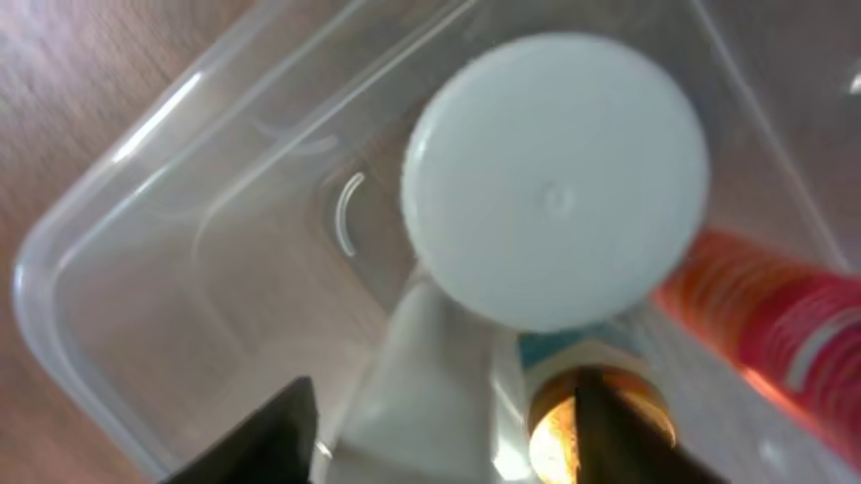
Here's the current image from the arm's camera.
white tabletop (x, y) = no white tabletop in view
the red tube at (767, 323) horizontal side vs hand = right
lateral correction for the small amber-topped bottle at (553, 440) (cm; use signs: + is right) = 3.5
